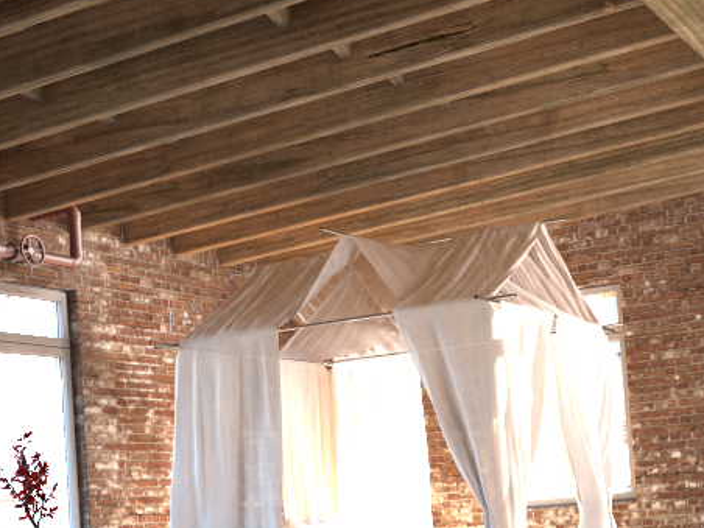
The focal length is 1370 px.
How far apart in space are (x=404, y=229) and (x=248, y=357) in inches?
127

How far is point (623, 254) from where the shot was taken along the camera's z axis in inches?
439

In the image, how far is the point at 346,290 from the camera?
9584 millimetres

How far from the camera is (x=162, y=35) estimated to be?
6879mm

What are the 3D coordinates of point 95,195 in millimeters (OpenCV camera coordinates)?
(-1639, -420, 9332)

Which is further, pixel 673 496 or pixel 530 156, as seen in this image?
pixel 673 496

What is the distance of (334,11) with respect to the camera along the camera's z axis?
7.11 meters

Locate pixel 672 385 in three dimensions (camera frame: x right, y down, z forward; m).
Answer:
(2.55, 0.95, 10.79)

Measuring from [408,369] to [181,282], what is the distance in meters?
2.16

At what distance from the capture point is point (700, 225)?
427 inches

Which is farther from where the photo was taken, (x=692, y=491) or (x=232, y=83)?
(x=692, y=491)

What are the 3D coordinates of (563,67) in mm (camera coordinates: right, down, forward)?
(1170, -1087, 7755)

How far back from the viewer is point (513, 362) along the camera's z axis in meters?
8.00

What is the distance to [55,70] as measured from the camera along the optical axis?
7.20 m

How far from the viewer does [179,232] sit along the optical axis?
1050cm

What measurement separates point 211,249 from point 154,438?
1.78 meters

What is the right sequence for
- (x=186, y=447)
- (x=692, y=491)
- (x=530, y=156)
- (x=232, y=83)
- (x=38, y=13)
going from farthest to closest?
(x=692, y=491)
(x=530, y=156)
(x=186, y=447)
(x=232, y=83)
(x=38, y=13)

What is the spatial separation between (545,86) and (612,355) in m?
3.46

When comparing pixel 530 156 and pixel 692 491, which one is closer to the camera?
pixel 530 156

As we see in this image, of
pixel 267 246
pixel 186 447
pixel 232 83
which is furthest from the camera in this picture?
pixel 267 246

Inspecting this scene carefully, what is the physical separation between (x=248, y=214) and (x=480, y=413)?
3.05 m

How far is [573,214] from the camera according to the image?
1136 centimetres

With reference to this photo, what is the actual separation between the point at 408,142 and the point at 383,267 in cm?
88
